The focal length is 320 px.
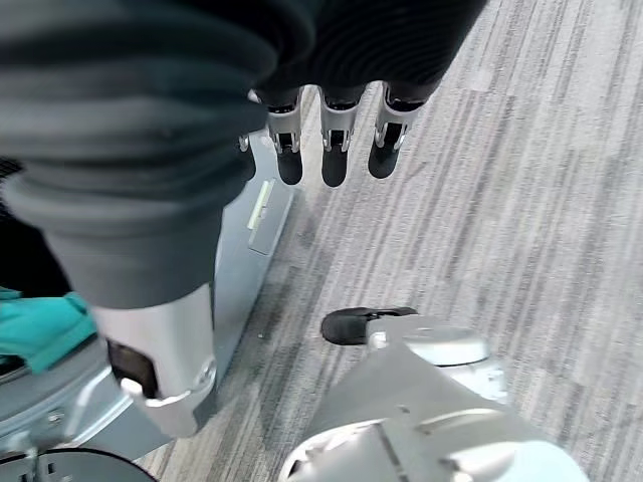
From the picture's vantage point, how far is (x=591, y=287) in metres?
0.522

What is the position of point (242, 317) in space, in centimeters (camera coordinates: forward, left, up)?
(62.7, 12.6, -12.3)

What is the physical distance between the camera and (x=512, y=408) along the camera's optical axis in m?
0.527

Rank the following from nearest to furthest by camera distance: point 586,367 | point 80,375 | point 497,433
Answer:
point 497,433
point 80,375
point 586,367

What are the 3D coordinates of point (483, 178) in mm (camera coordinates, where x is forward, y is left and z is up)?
(585, -327, 143)

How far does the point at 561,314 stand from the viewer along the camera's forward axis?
52.8 centimetres

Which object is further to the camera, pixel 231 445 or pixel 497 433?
pixel 231 445

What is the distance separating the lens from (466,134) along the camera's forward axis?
60.4 centimetres

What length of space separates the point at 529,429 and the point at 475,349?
0.203 metres

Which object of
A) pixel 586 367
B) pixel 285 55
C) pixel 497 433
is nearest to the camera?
pixel 285 55

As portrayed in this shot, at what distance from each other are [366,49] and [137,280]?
72 millimetres

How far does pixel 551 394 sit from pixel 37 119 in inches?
27.08

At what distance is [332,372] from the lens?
590 mm

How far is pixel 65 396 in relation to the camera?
0.318 meters

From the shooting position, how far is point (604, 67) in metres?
0.557

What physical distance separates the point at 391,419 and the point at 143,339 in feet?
0.315

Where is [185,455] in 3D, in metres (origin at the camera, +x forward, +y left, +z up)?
(0.651, 0.248, -0.410)

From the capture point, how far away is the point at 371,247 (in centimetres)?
61.1

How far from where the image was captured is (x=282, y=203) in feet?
2.094

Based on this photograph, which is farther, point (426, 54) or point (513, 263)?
point (513, 263)

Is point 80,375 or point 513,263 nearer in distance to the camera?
point 80,375

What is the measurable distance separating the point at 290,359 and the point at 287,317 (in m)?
0.081

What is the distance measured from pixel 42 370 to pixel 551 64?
89.4 centimetres
